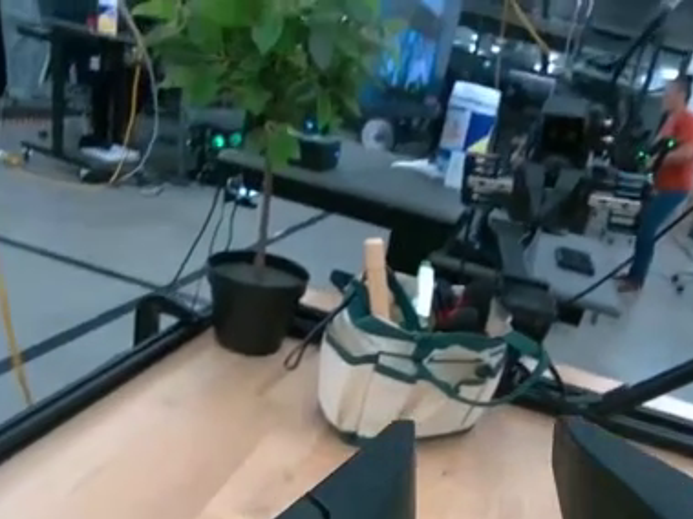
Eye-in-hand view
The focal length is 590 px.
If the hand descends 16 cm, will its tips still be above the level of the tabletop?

Yep

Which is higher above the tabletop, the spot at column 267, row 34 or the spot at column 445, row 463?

The spot at column 267, row 34

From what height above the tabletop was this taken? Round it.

35 cm

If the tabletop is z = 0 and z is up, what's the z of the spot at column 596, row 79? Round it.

38 cm

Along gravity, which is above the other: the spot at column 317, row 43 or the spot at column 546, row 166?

The spot at column 317, row 43

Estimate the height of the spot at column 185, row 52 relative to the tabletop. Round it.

31 cm

